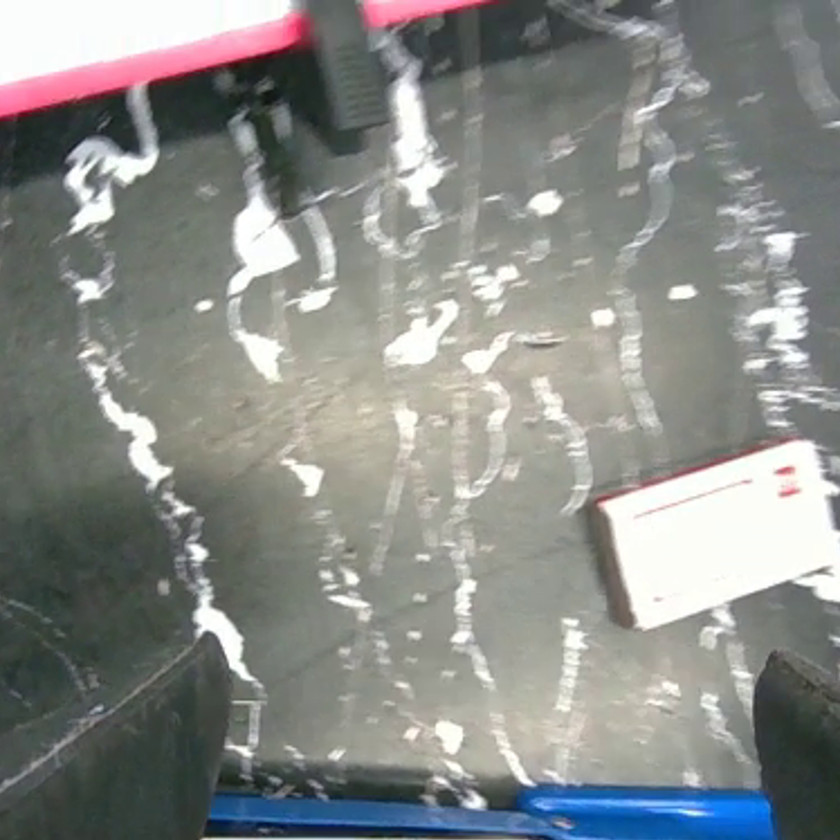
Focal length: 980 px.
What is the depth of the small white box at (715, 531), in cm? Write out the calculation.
Real size ≈ 4.0 cm
Endpoints: (696, 469), (736, 598)
Size in the image = sqrt((736 - 696)^2 + (598 - 469)^2) = 135 px
Distance = focal length * real size / size in the image = 980 * 4.0 / 135 = 29.0 cm
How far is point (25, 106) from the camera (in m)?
0.197
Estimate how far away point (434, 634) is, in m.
0.273
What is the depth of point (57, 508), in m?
0.244
